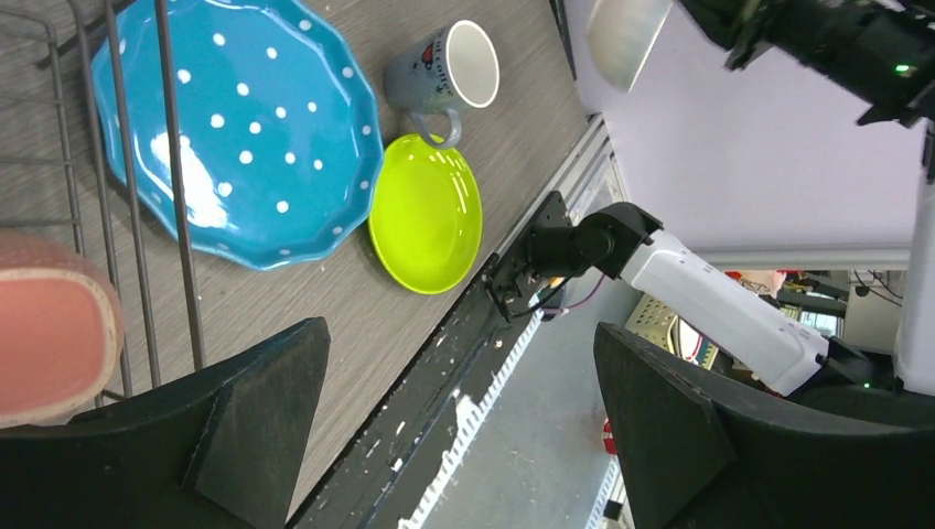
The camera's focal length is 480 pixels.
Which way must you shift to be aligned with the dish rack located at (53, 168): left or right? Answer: left
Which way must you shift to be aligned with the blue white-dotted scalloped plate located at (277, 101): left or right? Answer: left
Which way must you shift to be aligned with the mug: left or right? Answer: left
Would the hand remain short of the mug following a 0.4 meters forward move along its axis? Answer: No.
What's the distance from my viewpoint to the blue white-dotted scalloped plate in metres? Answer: 0.345
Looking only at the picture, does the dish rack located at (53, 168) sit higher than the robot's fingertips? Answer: Yes.
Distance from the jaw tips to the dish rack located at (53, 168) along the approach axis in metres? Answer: 0.123
